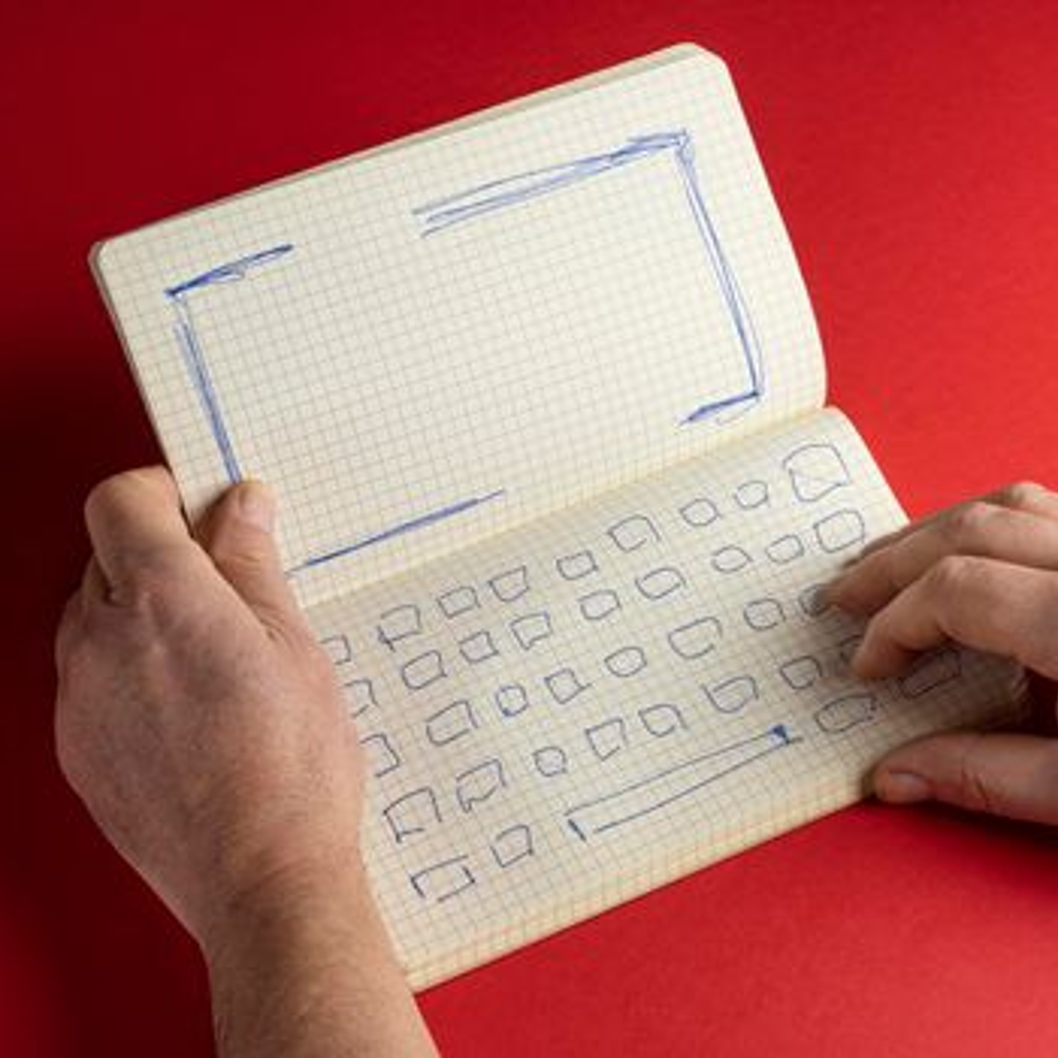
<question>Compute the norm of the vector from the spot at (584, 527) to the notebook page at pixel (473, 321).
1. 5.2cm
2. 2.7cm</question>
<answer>1. 5.2cm</answer>
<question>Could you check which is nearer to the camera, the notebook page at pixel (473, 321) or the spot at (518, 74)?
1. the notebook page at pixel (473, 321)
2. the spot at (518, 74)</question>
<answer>1. the notebook page at pixel (473, 321)</answer>
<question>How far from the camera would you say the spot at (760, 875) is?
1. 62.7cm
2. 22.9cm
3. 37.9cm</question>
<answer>1. 62.7cm</answer>
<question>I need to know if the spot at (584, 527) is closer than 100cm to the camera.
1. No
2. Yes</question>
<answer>2. Yes</answer>
